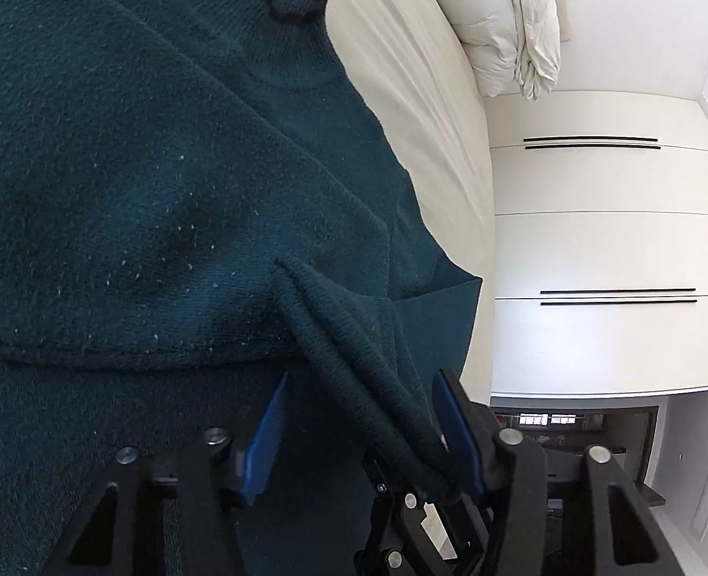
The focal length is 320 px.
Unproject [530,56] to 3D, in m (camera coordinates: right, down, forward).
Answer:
(0.587, -0.780, 0.737)

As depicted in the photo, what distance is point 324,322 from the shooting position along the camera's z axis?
0.125m

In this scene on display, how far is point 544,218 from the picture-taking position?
4.807 ft

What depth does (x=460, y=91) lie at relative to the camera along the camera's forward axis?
2.073ft

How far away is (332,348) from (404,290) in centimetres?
16.5

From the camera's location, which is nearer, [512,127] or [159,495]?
[159,495]

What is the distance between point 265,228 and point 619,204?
6.185 ft

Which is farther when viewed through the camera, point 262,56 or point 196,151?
point 262,56

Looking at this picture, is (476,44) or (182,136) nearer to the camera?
(182,136)

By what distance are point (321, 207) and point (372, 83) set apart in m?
0.161

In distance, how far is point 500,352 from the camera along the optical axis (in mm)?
1478

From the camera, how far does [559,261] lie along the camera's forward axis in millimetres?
1390

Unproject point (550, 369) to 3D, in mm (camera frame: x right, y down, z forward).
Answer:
(965, 404, 1323)

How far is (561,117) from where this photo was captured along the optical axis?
4.821 feet

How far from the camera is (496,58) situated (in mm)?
790

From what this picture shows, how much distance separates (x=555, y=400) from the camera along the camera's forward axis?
127.6 cm

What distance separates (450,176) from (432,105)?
0.113m

